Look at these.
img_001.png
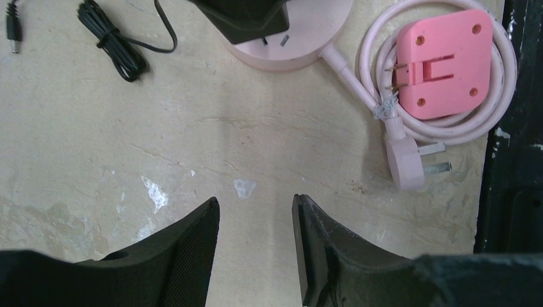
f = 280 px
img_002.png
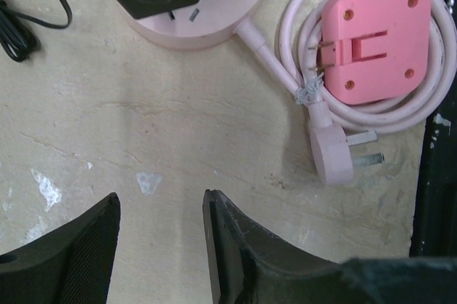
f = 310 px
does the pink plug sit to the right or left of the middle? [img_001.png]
right
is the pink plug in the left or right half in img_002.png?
right
